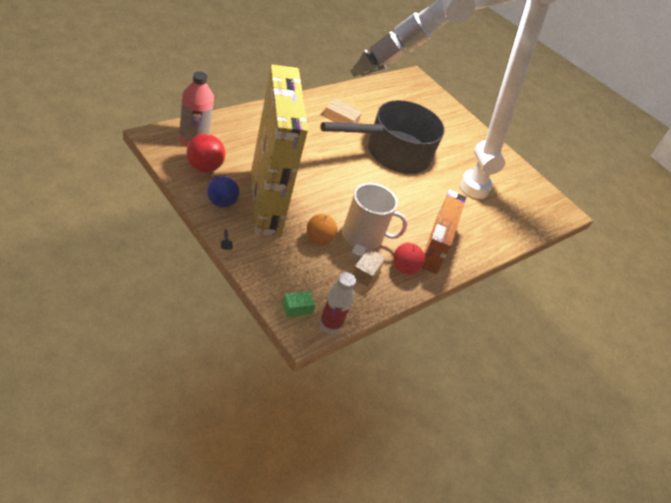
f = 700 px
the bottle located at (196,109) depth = 1.50 m
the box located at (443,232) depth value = 1.44 m
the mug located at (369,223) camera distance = 1.42 m
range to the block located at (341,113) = 1.74 m
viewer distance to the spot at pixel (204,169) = 1.49 m
